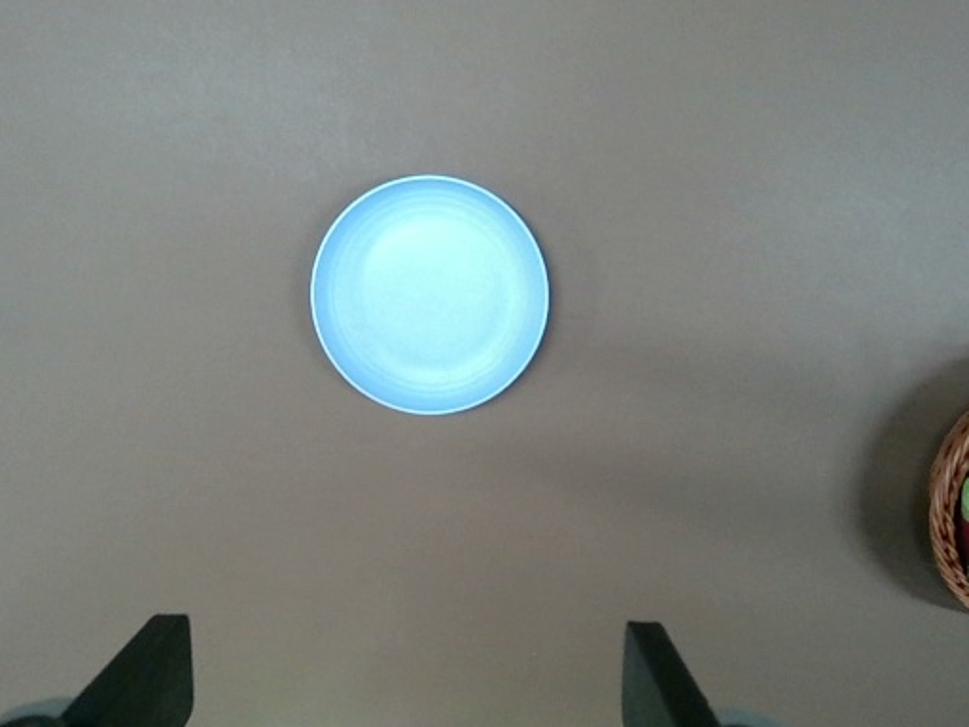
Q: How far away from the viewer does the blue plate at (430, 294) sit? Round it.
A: ~25 in
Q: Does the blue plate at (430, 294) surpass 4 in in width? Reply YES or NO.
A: YES
